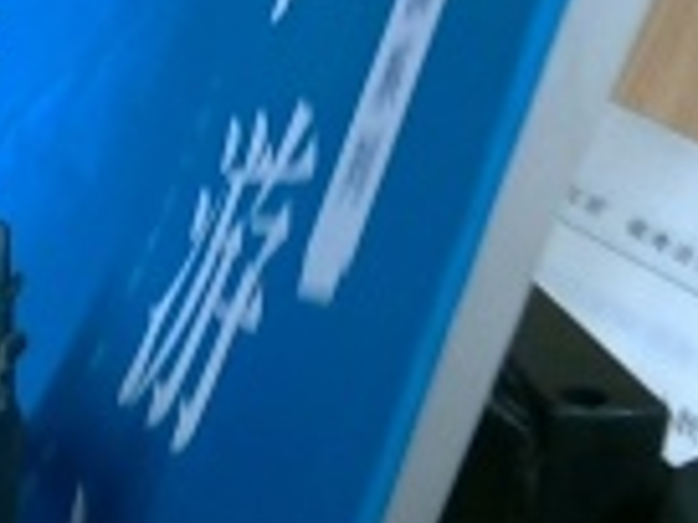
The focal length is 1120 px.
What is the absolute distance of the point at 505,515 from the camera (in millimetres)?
83

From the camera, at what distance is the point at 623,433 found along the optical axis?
0.080 meters

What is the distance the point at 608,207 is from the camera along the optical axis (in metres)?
0.179

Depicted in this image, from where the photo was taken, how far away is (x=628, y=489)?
0.267 ft

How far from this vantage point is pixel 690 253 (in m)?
0.176

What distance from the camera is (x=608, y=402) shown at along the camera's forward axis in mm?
82

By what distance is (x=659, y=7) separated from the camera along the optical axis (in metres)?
0.200
